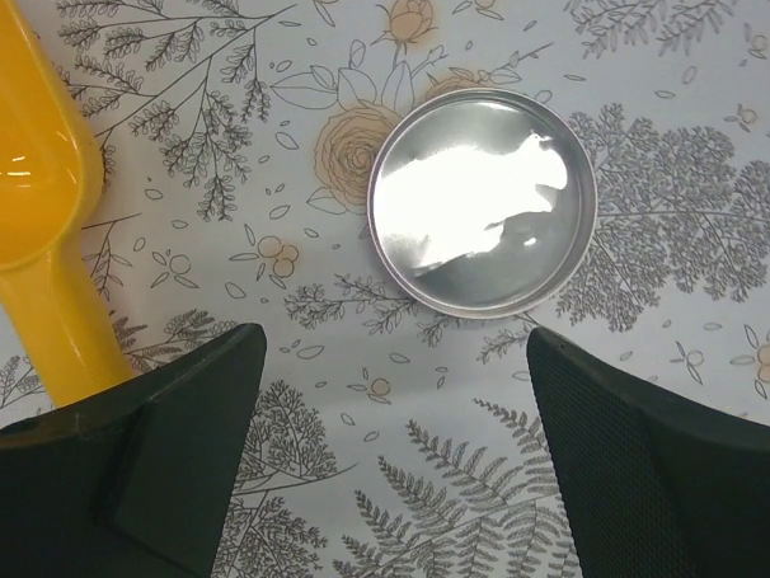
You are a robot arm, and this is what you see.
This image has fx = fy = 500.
Input: Measure the sideways offset of the orange scoop from the jaws. [inches]
Output: left 4.8
Input: depth from camera for the orange scoop
[inches]
Output: 6.9
Input: Report the depth value at the round metal lid. [inches]
Output: 7.8
Input: In this picture, the round metal lid is left of the gripper or right?
Output: right
